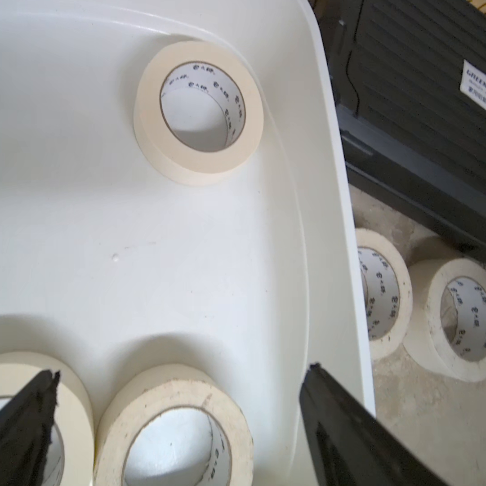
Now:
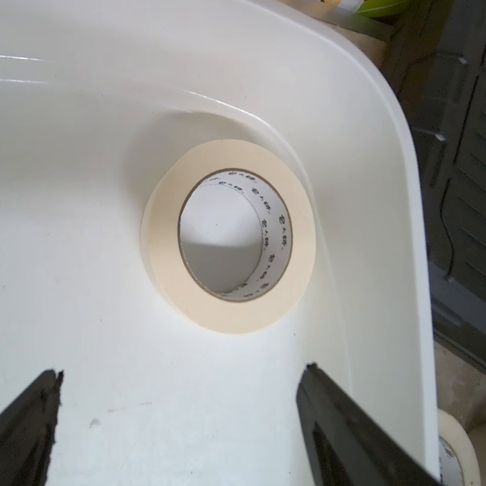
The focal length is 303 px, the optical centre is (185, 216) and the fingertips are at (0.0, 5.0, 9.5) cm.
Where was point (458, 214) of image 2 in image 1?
[360, 74]
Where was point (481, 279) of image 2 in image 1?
[381, 118]
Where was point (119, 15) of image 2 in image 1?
out of view
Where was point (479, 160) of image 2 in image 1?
[374, 38]
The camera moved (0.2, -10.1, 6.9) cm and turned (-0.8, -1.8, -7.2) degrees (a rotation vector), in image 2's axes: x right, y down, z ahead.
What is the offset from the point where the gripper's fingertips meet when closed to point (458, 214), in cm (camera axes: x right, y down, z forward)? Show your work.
Same point in image 1: (360, 74)
Lens distortion: small, but non-square pixels can throw off triangulation
Estimated depth ≈ 19.6 cm
Right of the camera = (x - centre x) · depth / focal length = (458 - 185) · 19.6 / 303 = 17.7 cm
Down from the camera = (y - centre y) · depth / focal length = (214 - 216) · 19.6 / 303 = -0.1 cm
From the fingertips = (right, down, depth) - fingertips = (17.7, -0.1, 19.6) - (0.0, 5.0, 9.5) = (17.7, -5.1, 10.1) cm
Between the fingers? no
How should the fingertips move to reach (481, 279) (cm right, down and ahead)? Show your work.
Same point in image 1: (381, 118)
Lens distortion: small, but non-square pixels can throw off triangulation
Estimated depth ≈ 19.6 cm
Right of the camera ≈ 19.2 cm
Down from the camera ≈ 3.8 cm
From the fingertips = (right, down, depth) - fingertips = (19.2, 3.8, 19.6) - (0.0, 5.0, 9.5) = (19.2, -1.2, 10.1) cm
Between the fingers? no
